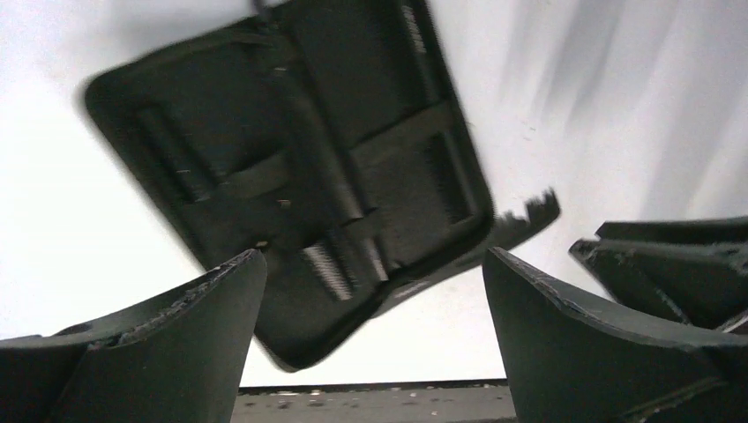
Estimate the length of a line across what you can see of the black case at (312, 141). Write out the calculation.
Actual size ≈ 23.6 cm
Edge pixels: (234, 24), (414, 293)
Apparent size = √((414 − 234)² + (293 − 24)²) = 324 px
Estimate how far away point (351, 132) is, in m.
0.264
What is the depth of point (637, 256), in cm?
21.8
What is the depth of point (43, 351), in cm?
5.2
